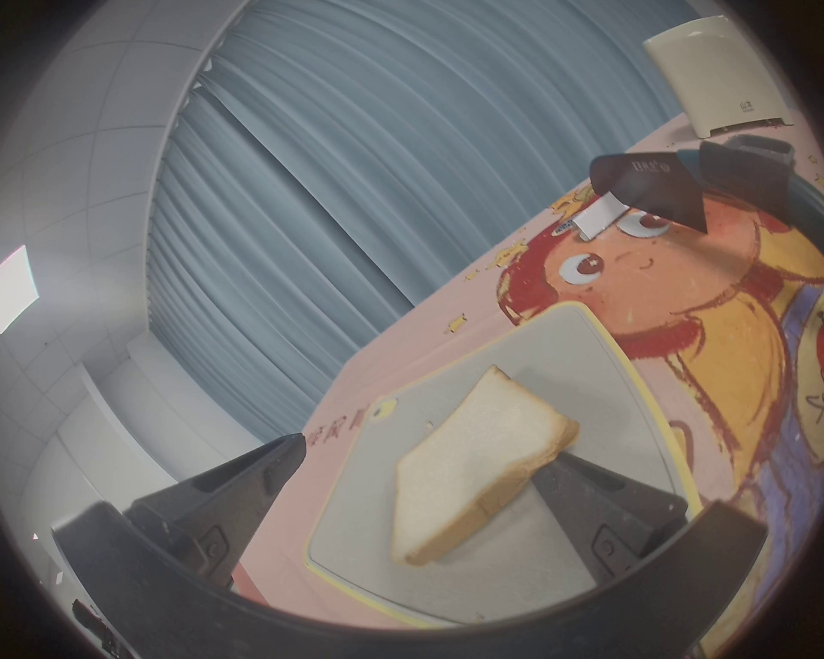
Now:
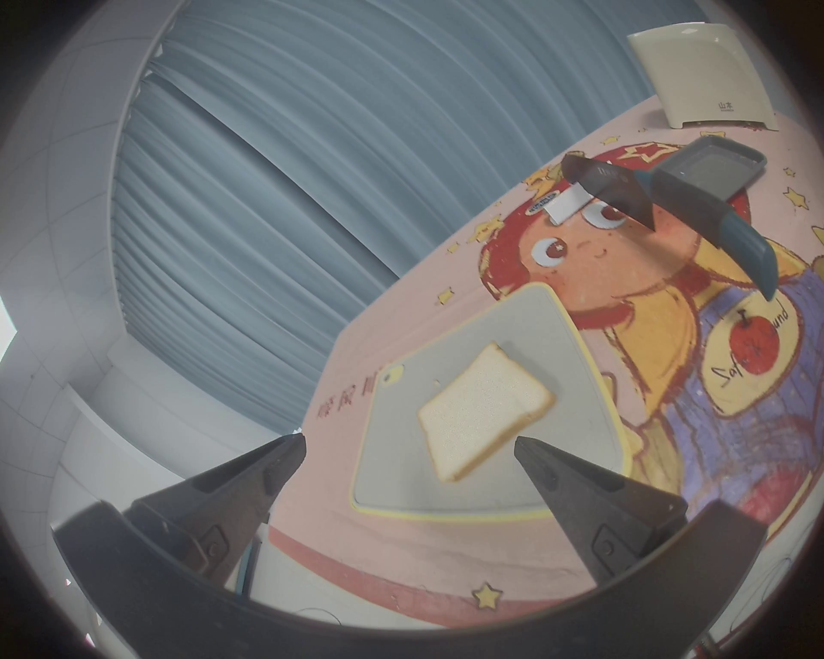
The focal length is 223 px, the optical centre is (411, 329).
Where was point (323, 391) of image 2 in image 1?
[317, 418]
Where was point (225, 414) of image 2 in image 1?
[231, 427]
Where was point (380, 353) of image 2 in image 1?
[378, 384]
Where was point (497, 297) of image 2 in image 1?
[516, 323]
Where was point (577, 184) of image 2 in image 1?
[609, 194]
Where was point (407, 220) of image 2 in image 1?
[430, 253]
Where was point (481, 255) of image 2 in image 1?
[501, 279]
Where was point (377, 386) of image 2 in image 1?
[365, 421]
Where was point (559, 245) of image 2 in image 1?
[593, 260]
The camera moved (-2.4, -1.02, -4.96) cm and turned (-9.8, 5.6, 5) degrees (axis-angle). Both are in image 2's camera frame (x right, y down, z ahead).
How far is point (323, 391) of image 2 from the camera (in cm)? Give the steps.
Same point in image 1: (317, 418)
Lens distortion: too large to triangulate
Depth by eye ≈ 49.8 cm
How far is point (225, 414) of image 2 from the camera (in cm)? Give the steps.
Same point in image 1: (231, 427)
Lens distortion: too large to triangulate
Depth by eye ≈ 236.5 cm
